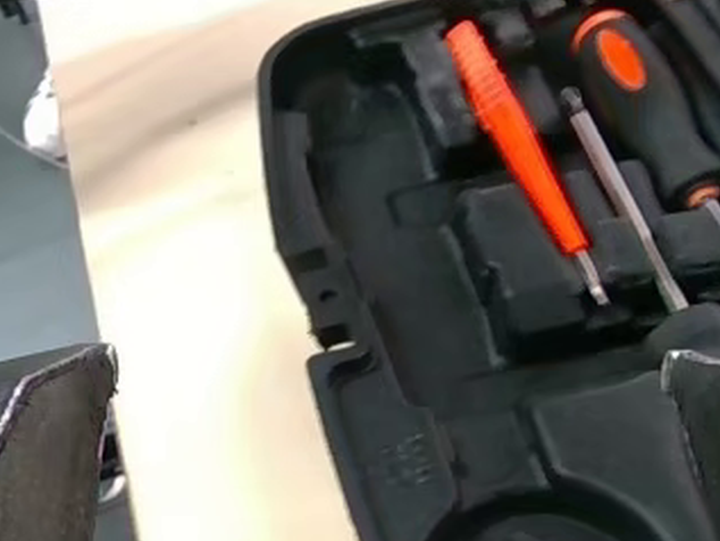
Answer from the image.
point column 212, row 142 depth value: 12.6 inches.
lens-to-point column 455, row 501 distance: 7.9 inches.
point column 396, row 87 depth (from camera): 12.5 inches.
